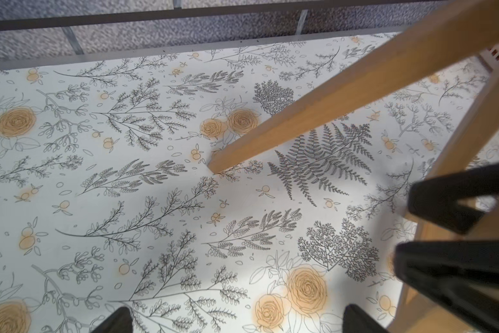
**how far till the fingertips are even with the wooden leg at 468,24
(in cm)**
3.5 centimeters.

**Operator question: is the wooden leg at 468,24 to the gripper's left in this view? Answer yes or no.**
No.

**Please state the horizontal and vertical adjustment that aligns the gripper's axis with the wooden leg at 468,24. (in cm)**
Right by 8.6 centimeters, up by 10.3 centimeters.

